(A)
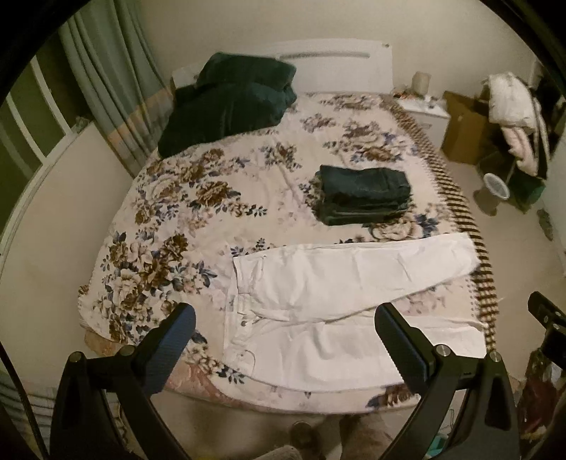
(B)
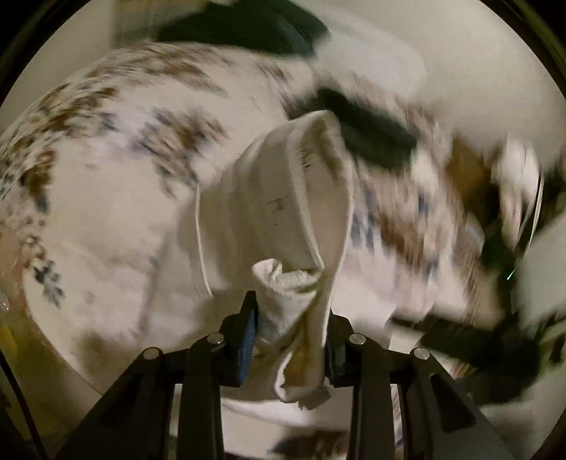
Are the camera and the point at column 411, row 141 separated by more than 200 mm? Yes.
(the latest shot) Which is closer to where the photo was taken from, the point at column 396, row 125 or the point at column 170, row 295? The point at column 170, row 295.
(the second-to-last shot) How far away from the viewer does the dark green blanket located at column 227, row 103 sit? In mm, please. ~1019 mm.
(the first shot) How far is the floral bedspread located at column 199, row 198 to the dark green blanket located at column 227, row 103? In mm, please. ~636 mm.
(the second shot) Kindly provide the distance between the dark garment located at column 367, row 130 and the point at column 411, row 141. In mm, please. ~114 mm.
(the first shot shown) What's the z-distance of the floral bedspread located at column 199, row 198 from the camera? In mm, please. ~870 mm.
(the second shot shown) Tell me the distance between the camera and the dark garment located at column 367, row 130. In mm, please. ~361 mm.
